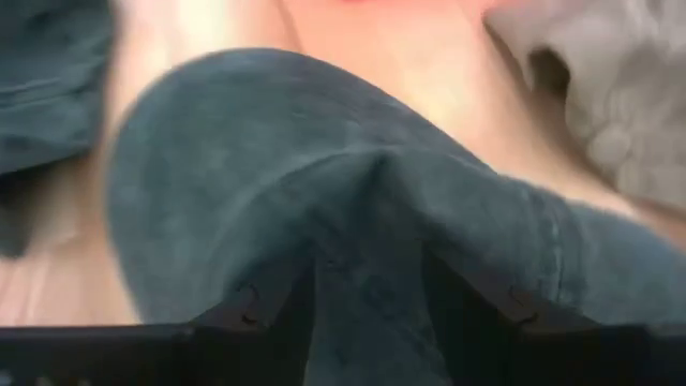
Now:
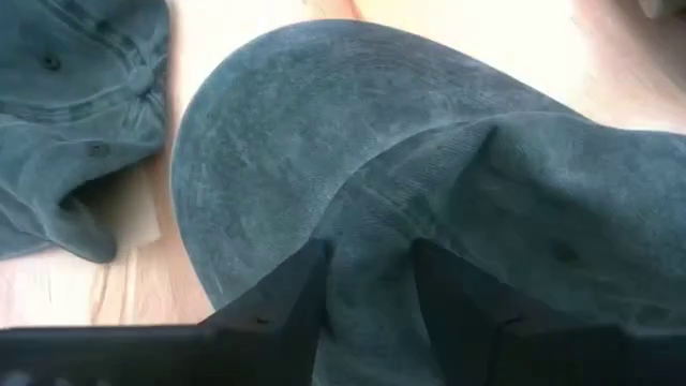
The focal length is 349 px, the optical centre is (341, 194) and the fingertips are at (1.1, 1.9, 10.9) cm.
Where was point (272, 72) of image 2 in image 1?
[209, 90]
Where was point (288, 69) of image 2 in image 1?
[224, 89]
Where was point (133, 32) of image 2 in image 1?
[74, 28]
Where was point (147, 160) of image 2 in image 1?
[74, 160]
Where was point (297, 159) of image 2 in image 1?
[221, 170]
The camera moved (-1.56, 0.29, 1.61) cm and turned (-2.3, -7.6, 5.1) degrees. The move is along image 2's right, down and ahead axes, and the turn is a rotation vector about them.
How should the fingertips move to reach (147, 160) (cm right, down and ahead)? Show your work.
Match in image 1: (74, 160)
Lens distortion: small, but the shift is too small to rely on once the turn is undone
Estimated depth ≈ 18.9 cm
Right of the camera = (x - centre x) × depth / focal length = (147 - 341) × 18.9 / 349 = -10.5 cm
Down from the camera = (y - centre y) × depth / focal length = (160 - 194) × 18.9 / 349 = -1.8 cm
From the fingertips = (right, down, depth) - fingertips = (-10.5, -1.8, 18.9) - (1.1, 1.9, 10.9) = (-11.6, -3.7, 8.0) cm
Between the fingers? no
